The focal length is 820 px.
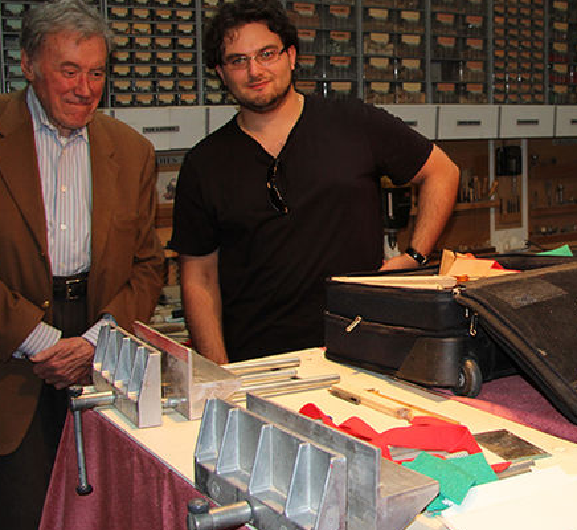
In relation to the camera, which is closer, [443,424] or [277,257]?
[443,424]

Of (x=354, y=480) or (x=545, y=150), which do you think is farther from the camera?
(x=545, y=150)

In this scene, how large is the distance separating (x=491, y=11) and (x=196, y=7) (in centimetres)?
177

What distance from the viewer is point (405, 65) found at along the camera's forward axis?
419cm

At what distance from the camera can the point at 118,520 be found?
4.17 feet

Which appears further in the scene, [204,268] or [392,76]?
[392,76]

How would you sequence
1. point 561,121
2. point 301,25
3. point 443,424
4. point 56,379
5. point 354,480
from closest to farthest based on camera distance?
point 354,480, point 443,424, point 56,379, point 301,25, point 561,121

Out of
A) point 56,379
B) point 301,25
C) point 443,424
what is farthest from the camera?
point 301,25

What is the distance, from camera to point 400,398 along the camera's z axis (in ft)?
4.34

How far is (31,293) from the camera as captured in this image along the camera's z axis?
1885 mm

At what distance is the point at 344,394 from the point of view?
1303mm

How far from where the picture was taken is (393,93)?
419cm

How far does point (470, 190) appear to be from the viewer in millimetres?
4706

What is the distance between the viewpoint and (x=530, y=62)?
4.68 m

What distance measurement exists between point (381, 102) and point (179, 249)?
228cm

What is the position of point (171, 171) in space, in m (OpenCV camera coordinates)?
(-0.56, -0.45, 3.96)

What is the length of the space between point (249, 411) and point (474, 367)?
0.45 meters

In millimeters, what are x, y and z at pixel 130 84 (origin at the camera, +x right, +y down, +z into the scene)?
(-672, -770, 3520)

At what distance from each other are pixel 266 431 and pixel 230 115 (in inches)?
114

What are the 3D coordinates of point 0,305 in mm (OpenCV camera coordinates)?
(-612, 85, 1791)

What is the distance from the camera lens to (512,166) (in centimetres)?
484

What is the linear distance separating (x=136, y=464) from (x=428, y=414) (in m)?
0.42

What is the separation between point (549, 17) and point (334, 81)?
157cm
